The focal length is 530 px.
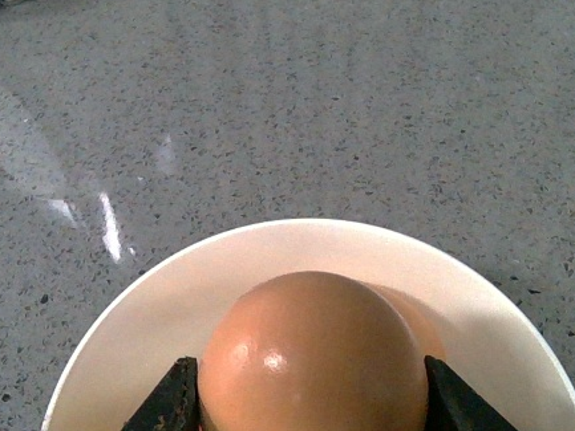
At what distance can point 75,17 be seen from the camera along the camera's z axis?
1.115ft

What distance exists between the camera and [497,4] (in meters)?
0.316

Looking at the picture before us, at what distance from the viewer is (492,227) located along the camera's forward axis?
0.206m

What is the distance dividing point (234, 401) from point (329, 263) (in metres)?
0.070

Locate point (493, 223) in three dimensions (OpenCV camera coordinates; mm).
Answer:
(79, 3, 207)

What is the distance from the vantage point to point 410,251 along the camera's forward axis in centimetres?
14.0

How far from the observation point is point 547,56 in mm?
280

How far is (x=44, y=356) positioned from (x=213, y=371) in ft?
0.393

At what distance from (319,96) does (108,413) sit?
18.8 cm

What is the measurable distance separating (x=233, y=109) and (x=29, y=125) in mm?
106

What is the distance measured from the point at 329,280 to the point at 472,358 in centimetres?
6.3

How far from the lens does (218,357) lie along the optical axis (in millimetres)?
86

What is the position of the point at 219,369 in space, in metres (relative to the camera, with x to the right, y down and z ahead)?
(-0.011, 0.025, 0.085)

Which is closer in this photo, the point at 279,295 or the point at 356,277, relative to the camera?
the point at 279,295

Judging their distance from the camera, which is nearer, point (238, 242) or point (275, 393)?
point (275, 393)

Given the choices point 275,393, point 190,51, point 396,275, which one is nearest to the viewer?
point 275,393

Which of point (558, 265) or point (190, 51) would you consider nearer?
point (558, 265)

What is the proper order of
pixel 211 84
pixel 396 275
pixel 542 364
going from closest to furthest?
pixel 542 364, pixel 396 275, pixel 211 84

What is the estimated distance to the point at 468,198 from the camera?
0.712 ft

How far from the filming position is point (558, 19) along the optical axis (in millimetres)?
301

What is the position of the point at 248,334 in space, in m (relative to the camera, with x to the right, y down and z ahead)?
(-0.006, 0.020, 0.085)

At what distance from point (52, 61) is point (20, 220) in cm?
12.7

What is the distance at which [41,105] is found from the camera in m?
0.279
